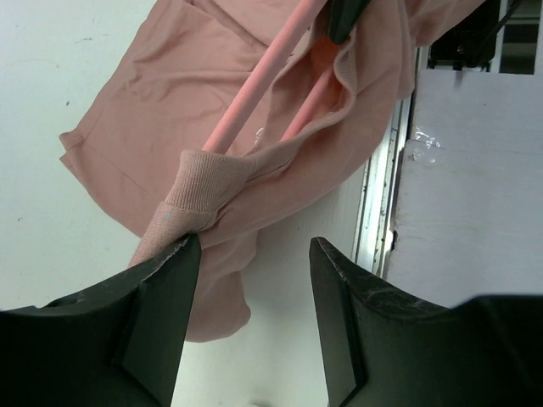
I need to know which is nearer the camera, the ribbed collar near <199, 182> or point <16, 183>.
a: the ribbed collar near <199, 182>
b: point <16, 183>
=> a
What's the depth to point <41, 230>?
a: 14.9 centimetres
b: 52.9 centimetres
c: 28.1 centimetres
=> b
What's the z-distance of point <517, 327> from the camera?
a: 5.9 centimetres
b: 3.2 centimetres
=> b
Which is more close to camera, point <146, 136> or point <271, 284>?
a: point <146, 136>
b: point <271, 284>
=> b
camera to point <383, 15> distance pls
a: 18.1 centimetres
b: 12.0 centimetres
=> a
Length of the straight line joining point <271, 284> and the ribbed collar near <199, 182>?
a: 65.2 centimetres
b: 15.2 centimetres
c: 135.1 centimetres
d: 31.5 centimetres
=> d
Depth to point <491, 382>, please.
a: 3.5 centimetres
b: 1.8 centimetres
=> a
